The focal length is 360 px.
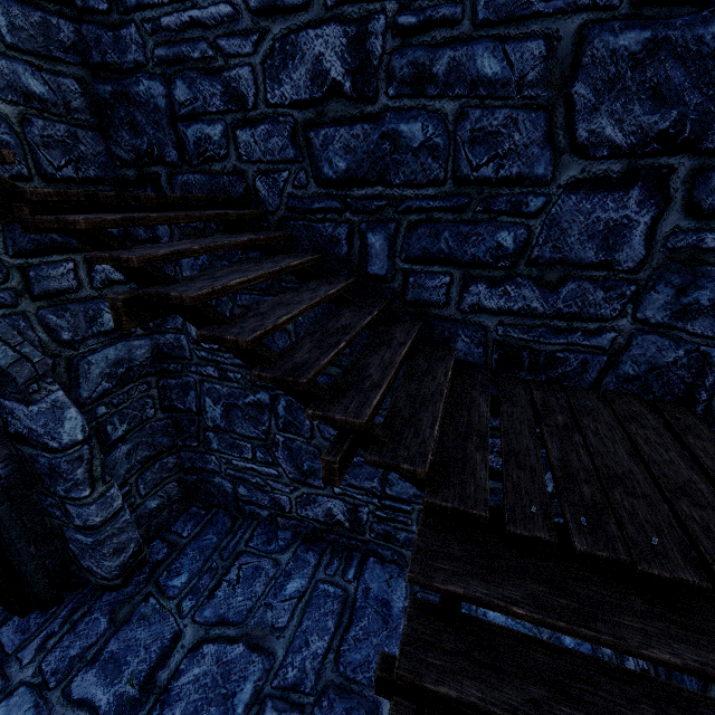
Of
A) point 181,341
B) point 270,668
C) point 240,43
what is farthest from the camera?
point 181,341

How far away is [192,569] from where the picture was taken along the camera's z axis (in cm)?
497

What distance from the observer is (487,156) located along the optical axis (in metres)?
2.88

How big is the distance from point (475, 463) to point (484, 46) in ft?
9.78

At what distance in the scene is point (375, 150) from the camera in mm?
3129

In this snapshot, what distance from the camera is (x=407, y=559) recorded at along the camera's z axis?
4.93 meters

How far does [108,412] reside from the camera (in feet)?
14.5

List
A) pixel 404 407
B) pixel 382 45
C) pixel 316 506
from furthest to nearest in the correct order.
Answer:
1. pixel 316 506
2. pixel 382 45
3. pixel 404 407

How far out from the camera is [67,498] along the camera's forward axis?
403 cm

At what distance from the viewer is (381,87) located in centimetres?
294

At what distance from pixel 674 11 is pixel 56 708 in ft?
25.4

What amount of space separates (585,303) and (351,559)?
4445 millimetres

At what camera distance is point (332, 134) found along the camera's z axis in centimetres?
320

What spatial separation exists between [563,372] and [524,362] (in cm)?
35

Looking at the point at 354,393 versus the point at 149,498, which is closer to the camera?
the point at 354,393

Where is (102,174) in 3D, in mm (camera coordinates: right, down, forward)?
(-2771, -1983, 3881)

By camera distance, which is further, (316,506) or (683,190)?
(316,506)

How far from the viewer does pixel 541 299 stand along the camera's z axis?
3.15m

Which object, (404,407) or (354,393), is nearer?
(354,393)

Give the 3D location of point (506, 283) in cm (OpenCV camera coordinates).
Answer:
(133, -66, 319)

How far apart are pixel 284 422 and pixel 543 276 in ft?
11.2

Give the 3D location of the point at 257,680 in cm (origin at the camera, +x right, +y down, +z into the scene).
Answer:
(-107, 346, 383)

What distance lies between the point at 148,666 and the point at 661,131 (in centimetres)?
682
